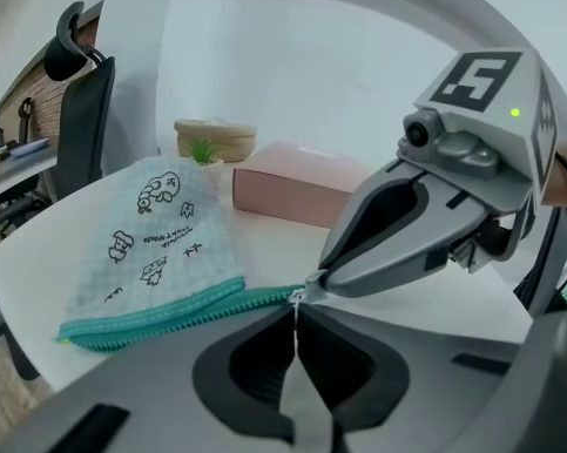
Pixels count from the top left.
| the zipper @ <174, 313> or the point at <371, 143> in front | the zipper @ <174, 313> |
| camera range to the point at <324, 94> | 19.1 inches |
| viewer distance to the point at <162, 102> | 16.3 inches |
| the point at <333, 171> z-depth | 10.9 inches |
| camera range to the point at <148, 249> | 5.0 inches |
